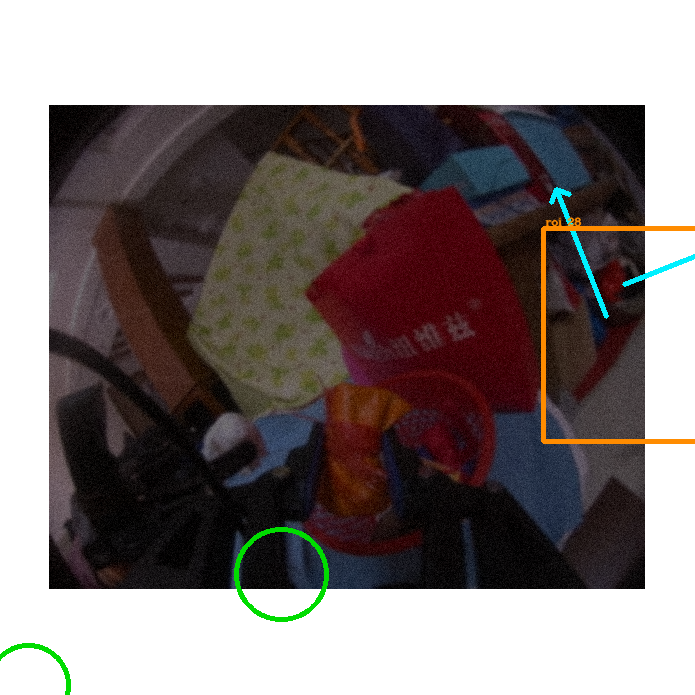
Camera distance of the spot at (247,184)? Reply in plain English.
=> It's about 101.6 centimeters away.
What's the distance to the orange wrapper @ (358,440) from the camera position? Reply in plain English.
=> It's about 10.5 centimeters away.
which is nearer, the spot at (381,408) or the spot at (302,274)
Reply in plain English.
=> Closer: the spot at (381,408)
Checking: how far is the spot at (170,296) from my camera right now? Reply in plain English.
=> 125.7 centimeters, roughly.
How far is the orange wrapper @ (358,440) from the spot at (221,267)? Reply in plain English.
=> The distance is about 150.9 centimeters.
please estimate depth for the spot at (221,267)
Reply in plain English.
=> It's roughly 117.8 centimeters from the lens.
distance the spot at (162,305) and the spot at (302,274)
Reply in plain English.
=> Just about 104.7 centimeters.
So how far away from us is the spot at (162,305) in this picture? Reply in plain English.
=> I'd say 114.1 centimeters.
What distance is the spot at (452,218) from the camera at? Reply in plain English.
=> About 18.7 centimeters.
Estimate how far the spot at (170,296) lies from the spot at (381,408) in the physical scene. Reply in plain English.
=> Looks like 186.2 centimeters.
